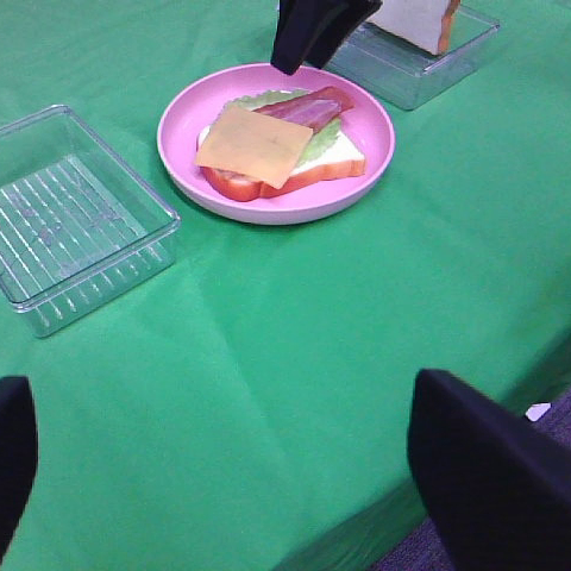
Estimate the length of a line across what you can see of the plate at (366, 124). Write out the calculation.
True size ≈ 20.7 cm
Edges: (157, 143), (394, 143)
Apparent size = 394 - 157 = 237 px
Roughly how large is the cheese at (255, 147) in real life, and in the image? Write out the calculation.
True size ≈ 8.5 cm
Edges: (209, 133), (298, 160)
Apparent size = √((298 - 209)² + (160 - 133)²) = 93 px
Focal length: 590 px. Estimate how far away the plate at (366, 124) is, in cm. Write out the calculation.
Distance from the camera = focal length × true size / apparent size = 590 × 20.7 / 237 = 51.5 cm
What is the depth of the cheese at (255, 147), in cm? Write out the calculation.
Distance from the camera = focal length × true size / apparent size = 590 × 8.5 / 93 = 53.9 cm
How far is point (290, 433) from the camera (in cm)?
37.3
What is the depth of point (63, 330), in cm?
42.9
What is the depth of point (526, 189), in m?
0.512
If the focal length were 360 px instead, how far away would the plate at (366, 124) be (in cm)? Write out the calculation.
Distance from the camera = focal length × true size / apparent size = 360 × 20.7 / 237 = 31.4 cm
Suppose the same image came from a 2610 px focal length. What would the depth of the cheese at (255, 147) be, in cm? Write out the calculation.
Distance from the camera = focal length × true size / apparent size = 2610 × 8.5 / 93 = 238.5 cm
